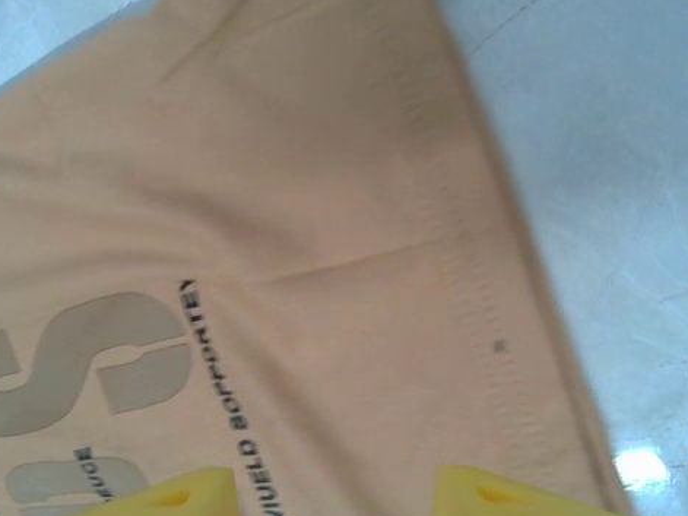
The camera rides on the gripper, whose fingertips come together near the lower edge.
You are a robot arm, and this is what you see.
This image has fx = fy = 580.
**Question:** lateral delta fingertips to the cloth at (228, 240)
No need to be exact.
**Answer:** left 3 cm

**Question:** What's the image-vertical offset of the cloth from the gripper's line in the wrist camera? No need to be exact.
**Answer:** up 1 cm

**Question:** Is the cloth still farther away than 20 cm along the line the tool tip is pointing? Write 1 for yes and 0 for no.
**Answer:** 0

